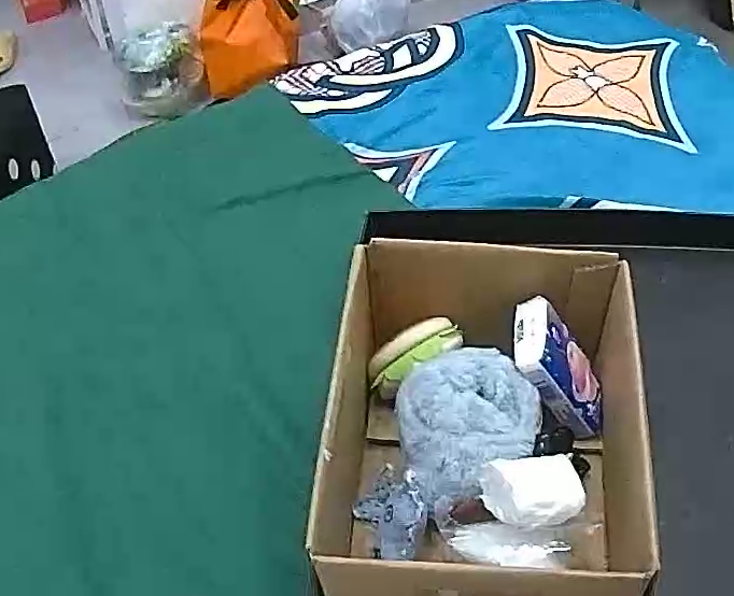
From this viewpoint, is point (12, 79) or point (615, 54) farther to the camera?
point (12, 79)

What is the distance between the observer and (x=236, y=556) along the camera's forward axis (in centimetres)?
45.6

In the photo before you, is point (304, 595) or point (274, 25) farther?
point (274, 25)

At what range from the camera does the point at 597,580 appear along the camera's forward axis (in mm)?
317

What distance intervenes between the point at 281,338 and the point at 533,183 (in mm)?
250

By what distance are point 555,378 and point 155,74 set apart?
1.329 meters

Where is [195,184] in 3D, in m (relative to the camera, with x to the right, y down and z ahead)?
(-0.155, -0.104, 0.708)

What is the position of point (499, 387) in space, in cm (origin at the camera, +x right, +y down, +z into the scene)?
(7.2, 4.8, 43.0)

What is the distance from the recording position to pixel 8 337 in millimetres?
609

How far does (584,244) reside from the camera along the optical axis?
0.590m

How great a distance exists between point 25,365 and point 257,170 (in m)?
0.263

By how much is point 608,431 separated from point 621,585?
0.440 feet

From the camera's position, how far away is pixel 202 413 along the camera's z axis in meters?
0.535

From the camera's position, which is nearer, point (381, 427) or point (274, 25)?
point (381, 427)

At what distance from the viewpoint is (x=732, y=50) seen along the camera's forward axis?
868 millimetres

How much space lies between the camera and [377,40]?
1586 mm

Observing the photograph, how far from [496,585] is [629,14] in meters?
0.731

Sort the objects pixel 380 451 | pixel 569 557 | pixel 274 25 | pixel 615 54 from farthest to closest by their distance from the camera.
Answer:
pixel 274 25, pixel 615 54, pixel 380 451, pixel 569 557

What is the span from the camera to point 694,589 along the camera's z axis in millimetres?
403

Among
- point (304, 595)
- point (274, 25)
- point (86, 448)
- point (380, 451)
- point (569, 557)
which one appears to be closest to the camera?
point (569, 557)

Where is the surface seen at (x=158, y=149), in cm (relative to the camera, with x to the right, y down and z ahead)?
(-20.2, -14.6, 75.1)

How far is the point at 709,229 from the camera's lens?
0.564m

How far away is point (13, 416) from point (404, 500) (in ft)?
1.070
